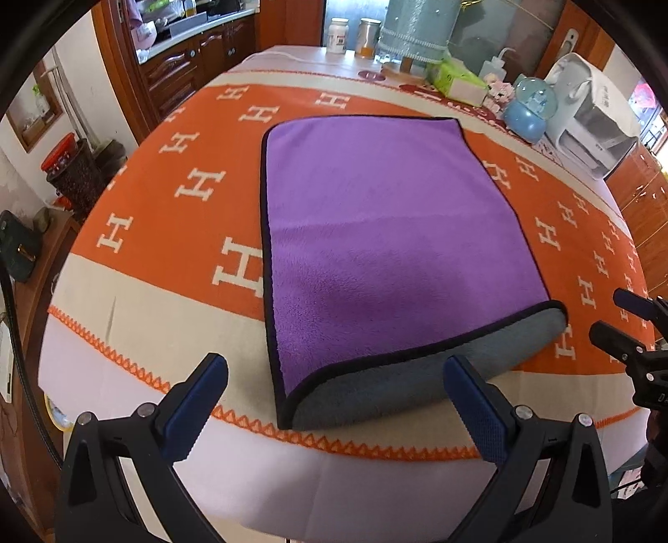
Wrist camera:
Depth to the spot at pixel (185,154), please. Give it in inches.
10in
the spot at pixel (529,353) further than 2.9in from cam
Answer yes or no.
yes
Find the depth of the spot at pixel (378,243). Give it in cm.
22cm
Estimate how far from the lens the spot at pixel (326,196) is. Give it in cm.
23cm
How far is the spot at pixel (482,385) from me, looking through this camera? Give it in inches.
3in
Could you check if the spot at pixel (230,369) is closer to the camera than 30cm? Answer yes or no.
yes
